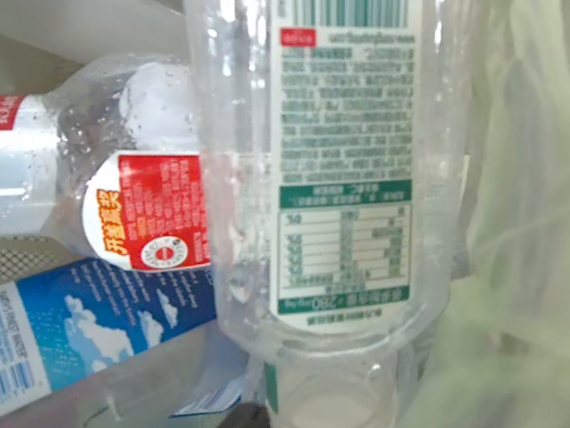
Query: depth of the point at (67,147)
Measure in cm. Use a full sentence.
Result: The point at (67,147) appears at a camera distance of 17.7 cm.
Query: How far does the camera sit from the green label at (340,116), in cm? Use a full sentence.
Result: The z-distance from the camera to the green label at (340,116) is 10.0 cm.
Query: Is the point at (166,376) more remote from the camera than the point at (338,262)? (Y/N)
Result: Y
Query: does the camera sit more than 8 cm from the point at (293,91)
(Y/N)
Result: Y
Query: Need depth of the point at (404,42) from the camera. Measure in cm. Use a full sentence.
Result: From the lens, the point at (404,42) is about 9.4 cm away.
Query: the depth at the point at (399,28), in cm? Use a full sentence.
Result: The point at (399,28) sits 9.3 cm from the camera.
